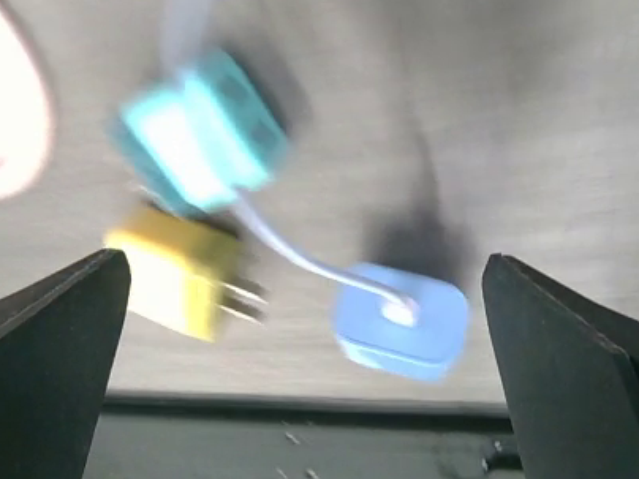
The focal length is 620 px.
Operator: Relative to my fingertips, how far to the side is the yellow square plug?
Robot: About 0.046 m left.
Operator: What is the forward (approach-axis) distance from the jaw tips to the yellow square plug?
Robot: Around 0.045 m to go.
